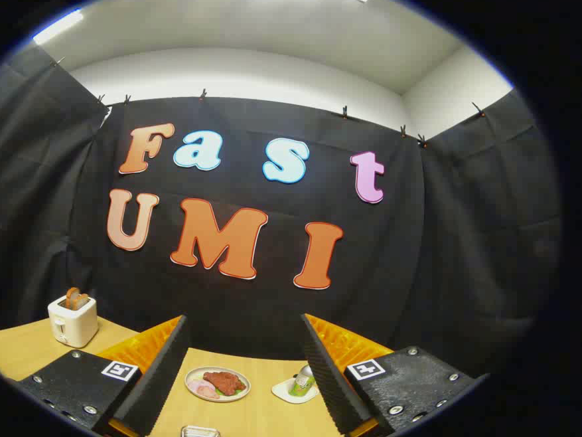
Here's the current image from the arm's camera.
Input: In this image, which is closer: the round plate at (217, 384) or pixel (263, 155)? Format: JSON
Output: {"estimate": "round plate at (217, 384)"}
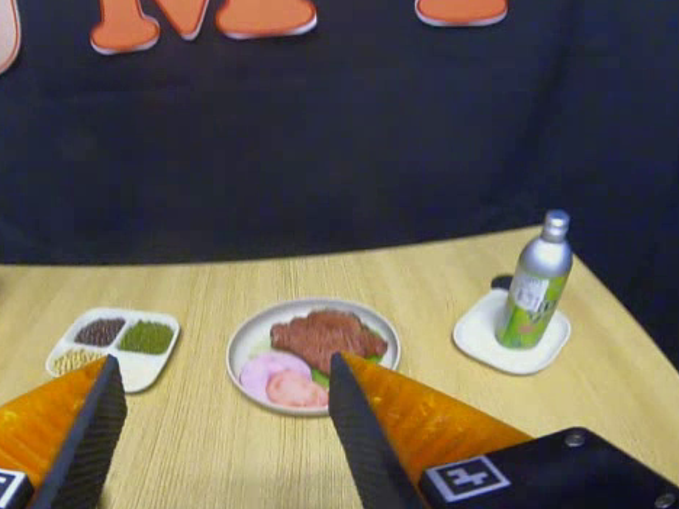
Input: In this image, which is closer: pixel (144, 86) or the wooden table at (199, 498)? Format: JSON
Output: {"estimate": "wooden table at (199, 498)"}
